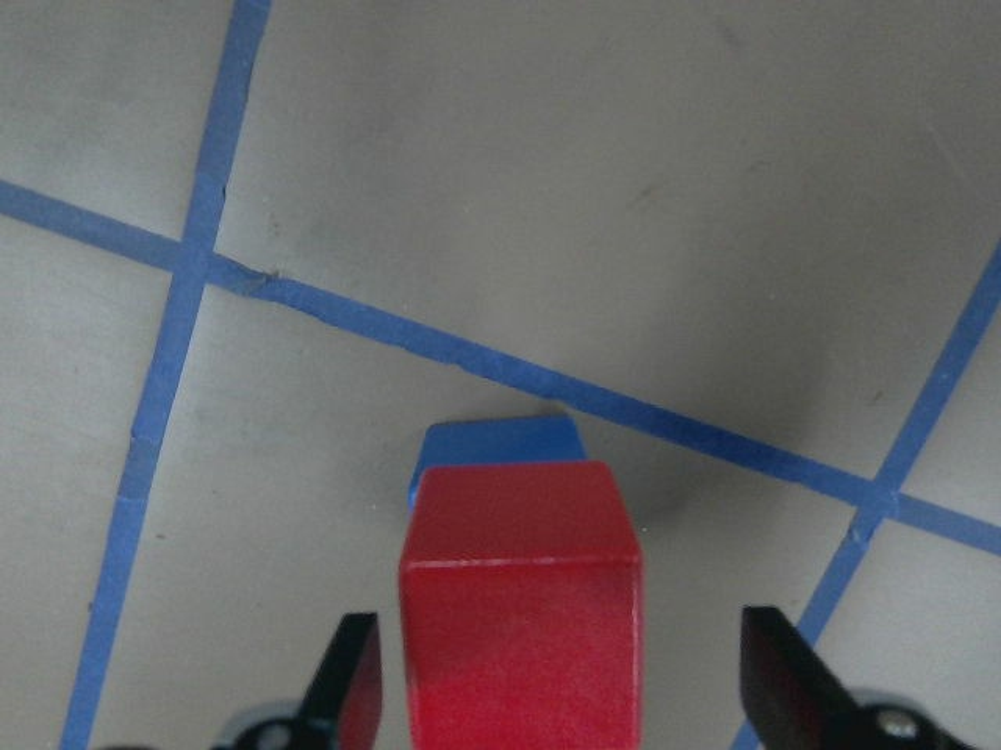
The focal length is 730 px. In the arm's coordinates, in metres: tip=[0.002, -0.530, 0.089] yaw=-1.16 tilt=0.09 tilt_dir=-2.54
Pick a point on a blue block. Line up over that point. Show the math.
Blue block: pixel (529, 438)
Spot straight below the gripper: (557, 636)
Offset right in the picture ≈ -0.003 m
Offset up in the picture ≈ 0.026 m
Picture right, in the arm's axes = (cos(yaw), sin(yaw)) = (cos(-1.16), sin(-1.16)) = (0.399, -0.917)
Picture up, in the arm's axes = (-sin(yaw), cos(yaw)) = (0.917, 0.399)
Move = offset right * picture right + offset up * picture up = -0.003 * (0.399, -0.917) + 0.026 * (0.917, 0.399) = (0.023, 0.013) m
Target = tip + move = (0.002, -0.530) + (0.023, 0.013) = (0.025, -0.517) m
Length of the move = sqrt(0.023^2 + 0.013^2) = 0.026 m
Lined up before moving (within 0.02 m)? 0.026 >= 0.02, so no
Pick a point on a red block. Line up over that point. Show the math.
Red block: pixel (523, 566)
Spot straight below the gripper: (557, 636)
Offset right in the picture ≈ -0.007 m
Offset up in the picture ≈ 0.024 m
Picture right, in the arm's axes = (cos(yaw), sin(yaw)) = (cos(-1.16), sin(-1.16)) = (0.399, -0.917)
Picture up, in the arm's axes = (-sin(yaw), cos(yaw)) = (0.917, 0.399)
Move = offset right * picture right + offset up * picture up = -0.007 * (0.399, -0.917) + 0.024 * (0.917, 0.399) = (0.019, 0.016) m
Target = tip + move = (0.002, -0.530) + (0.019, 0.016) = (0.021, -0.514) m
Length of the move = sqrt(0.019^2 + 0.016^2) = 0.025 m
Lined up before moving (within 0.02 m)? 0.025 >= 0.02, so no
